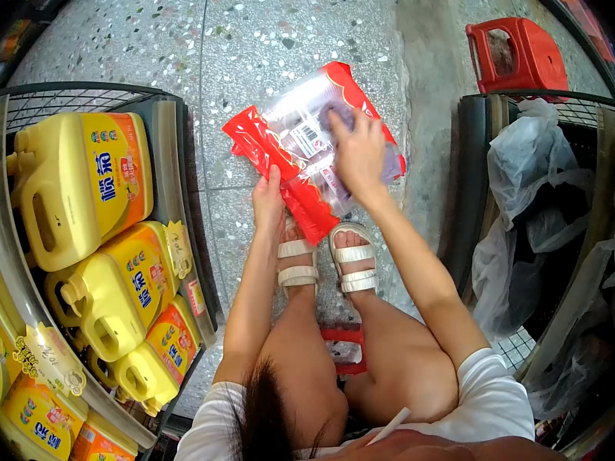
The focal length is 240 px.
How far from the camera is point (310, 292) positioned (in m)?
0.533

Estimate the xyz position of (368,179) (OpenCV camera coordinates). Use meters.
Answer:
(0.090, -0.076, 0.340)

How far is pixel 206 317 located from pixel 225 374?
0.940 feet

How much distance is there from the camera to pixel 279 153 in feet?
1.290

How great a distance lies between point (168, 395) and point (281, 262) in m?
0.423

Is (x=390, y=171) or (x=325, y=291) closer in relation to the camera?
(x=390, y=171)

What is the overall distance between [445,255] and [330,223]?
0.399 meters

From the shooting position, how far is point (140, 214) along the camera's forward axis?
1.152 ft

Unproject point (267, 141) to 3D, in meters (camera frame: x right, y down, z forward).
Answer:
(-0.070, -0.156, 0.391)

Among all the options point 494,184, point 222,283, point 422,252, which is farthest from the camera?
point 222,283

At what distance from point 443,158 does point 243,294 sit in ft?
1.851

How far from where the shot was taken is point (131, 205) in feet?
1.055

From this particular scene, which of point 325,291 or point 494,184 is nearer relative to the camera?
point 494,184

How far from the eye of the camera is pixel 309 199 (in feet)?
1.405

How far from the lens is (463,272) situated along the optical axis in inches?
20.42

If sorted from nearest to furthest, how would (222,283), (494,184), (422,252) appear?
1. (422,252)
2. (494,184)
3. (222,283)

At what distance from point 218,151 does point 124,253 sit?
32.6cm

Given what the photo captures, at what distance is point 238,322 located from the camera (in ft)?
1.121

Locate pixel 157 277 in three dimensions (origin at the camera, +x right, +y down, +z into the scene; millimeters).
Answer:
(-280, 86, 372)

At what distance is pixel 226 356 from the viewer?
312 millimetres

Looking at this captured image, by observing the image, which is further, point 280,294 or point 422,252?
point 280,294

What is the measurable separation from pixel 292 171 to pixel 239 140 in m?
0.114

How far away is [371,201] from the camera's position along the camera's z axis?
347 millimetres
